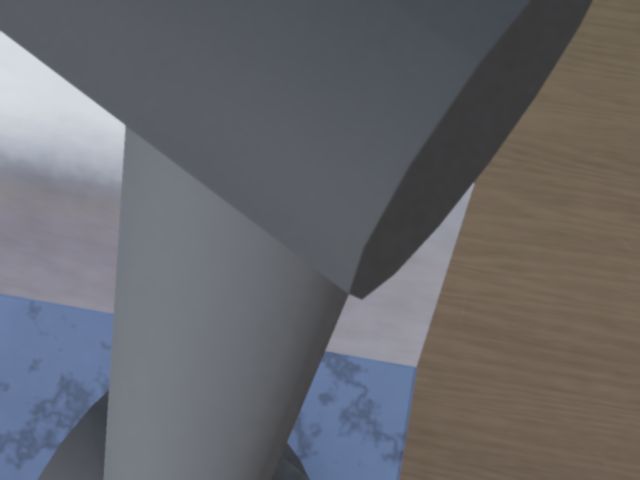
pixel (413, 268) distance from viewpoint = 0.75 m
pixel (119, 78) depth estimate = 0.22 m
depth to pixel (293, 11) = 0.20 m
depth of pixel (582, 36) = 1.43 m
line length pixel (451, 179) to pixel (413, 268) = 0.51 m
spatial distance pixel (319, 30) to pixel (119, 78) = 0.05 m
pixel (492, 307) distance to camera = 1.33 m
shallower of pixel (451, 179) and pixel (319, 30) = pixel (319, 30)
